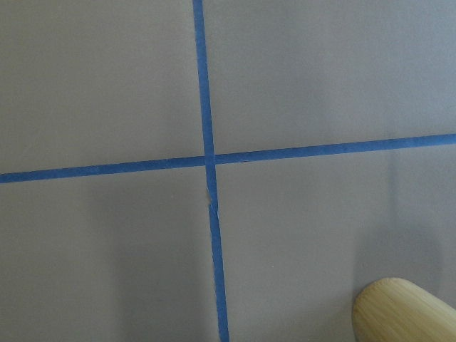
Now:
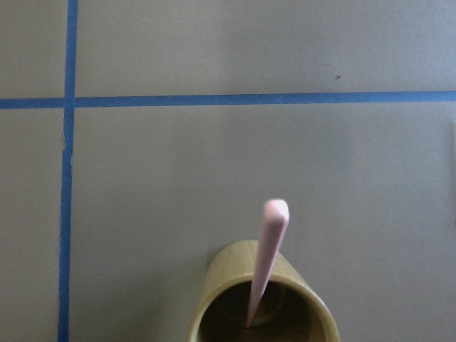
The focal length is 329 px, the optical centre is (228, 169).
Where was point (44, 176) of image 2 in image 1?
[194, 230]
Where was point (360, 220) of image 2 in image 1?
out of view
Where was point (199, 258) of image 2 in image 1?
[344, 296]
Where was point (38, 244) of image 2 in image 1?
[196, 292]
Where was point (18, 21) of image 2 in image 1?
[153, 86]
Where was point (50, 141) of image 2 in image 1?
[197, 197]
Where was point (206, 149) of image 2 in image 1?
[342, 195]
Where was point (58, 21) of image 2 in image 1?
[190, 83]
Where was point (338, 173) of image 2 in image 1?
out of view
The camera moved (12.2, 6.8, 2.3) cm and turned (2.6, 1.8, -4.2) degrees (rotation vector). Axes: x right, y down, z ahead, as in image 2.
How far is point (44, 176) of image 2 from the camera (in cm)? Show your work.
Same point in image 1: (194, 230)
Lens distortion: small
Corrected for the turn = (194, 230) rotated by (-2.6, -1.8, 4.2) degrees = (178, 243)
Parallax in x = 178 − 44 = 134 px
Pixels from centre = 178 − 228 = -50 px
Depth = (focal length × move right − pixels from centre × move ahead) ÷ parallax = (329 × 12.2 − (-50) × 2.3) ÷ 134 = (4013.8 − (-115)) ÷ 134 = 4128.8 ÷ 134 = 30.8 cm
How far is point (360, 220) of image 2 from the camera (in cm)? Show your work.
Same point in image 1: out of view, so can't triangulate
Depth by eye ≈ 30.7 cm
